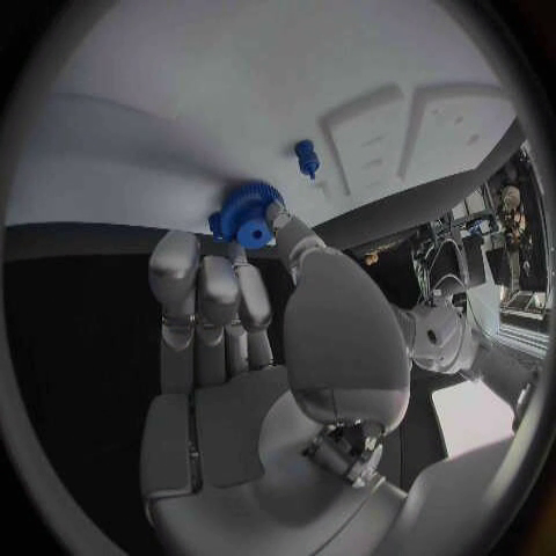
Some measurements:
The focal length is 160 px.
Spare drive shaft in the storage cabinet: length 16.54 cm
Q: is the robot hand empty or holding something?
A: holding something
Q: Check whether the distance from the camera to the point @ column 241, row 216 is below 30 cm. Yes or no?
A: Yes.
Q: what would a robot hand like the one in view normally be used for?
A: It's used for grasping and handling objects.
Q: which one is more distant the spot at column 319, row 191 or the spot at column 257, row 207
A: spot at column 319, row 191
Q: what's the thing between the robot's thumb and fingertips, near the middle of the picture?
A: a blue toothed gear
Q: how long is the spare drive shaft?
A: The spare drive shaft is 16.54 cm long.
